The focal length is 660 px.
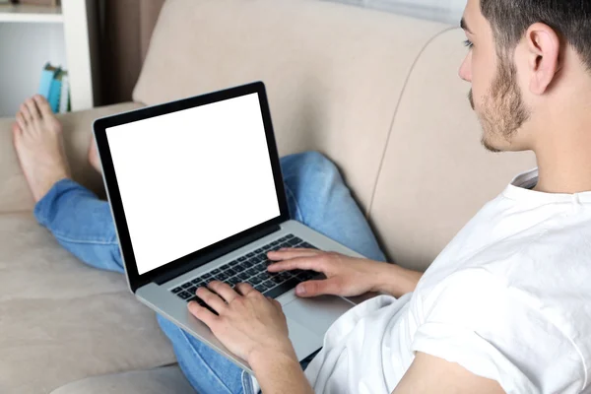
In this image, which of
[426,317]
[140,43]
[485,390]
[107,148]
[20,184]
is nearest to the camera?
[485,390]

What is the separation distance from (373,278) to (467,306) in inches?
19.1

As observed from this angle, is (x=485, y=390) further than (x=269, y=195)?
No

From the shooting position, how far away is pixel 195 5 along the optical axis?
1.73 metres

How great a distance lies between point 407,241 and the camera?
4.02ft

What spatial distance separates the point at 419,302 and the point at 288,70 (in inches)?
33.8

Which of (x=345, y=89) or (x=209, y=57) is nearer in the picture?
(x=345, y=89)

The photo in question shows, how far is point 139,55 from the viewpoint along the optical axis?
221 centimetres

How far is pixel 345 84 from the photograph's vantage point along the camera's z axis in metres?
1.35

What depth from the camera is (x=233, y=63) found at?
1.56 m

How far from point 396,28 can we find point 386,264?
1.70ft

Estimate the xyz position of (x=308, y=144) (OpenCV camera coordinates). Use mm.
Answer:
(29, -114, 1432)

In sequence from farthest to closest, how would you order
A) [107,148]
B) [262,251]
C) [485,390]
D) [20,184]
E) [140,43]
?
[140,43] > [20,184] > [262,251] > [107,148] > [485,390]

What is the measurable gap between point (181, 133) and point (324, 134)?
379 mm

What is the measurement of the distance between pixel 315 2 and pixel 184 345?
2.78ft

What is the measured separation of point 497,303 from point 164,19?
1.45m

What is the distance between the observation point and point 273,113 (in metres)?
1.48

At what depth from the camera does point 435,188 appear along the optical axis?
1175 mm

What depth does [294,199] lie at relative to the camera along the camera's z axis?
1352 mm

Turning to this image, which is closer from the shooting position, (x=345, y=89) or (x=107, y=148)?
(x=107, y=148)

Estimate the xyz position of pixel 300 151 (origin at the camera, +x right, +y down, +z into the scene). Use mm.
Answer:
(12, -100, 1442)

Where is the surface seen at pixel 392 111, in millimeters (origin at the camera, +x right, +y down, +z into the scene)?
(186, -163, 1266)

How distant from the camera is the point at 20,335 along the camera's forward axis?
111cm
